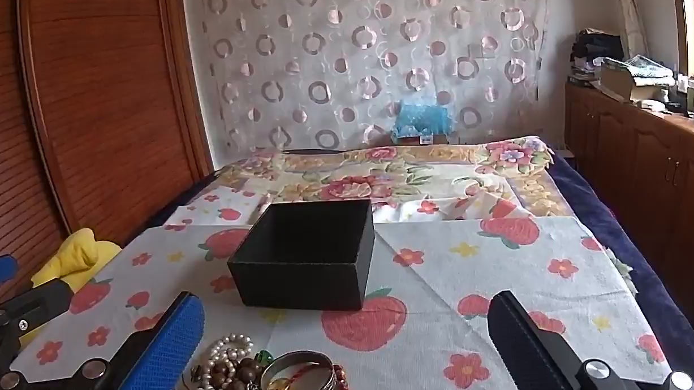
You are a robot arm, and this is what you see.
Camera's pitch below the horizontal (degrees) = 25
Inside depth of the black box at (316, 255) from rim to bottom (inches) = 2.2
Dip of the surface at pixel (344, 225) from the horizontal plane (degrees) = 74
